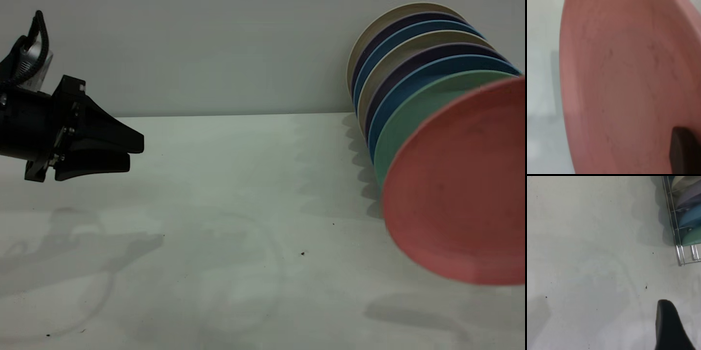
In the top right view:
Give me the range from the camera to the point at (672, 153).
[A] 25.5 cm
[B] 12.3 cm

B

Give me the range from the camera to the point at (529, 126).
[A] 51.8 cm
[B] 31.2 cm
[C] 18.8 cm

B

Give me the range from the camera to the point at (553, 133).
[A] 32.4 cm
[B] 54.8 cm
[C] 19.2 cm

A

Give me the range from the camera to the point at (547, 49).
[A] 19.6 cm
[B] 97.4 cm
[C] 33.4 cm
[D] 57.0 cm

C

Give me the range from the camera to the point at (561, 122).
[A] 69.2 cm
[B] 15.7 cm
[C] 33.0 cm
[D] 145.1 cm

C

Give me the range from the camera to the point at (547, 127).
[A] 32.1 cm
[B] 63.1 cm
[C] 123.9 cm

A

